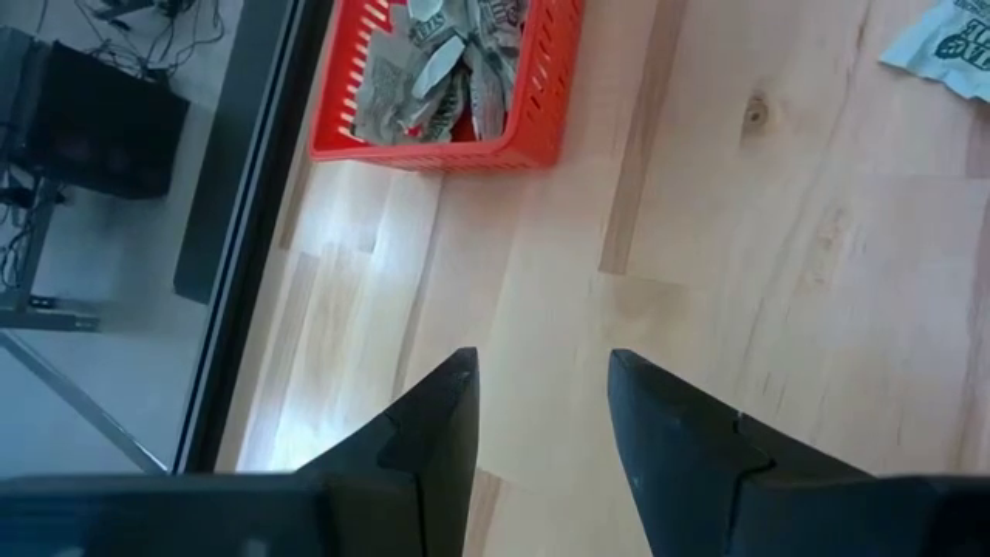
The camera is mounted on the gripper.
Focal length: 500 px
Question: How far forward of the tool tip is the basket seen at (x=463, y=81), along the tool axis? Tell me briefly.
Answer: 165 millimeters along the approach axis.

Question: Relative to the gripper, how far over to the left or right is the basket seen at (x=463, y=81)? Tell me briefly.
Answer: Something like 28 millimeters to the left.

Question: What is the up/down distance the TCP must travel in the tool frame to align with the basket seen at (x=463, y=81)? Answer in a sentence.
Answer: I'd say 65 millimeters up.

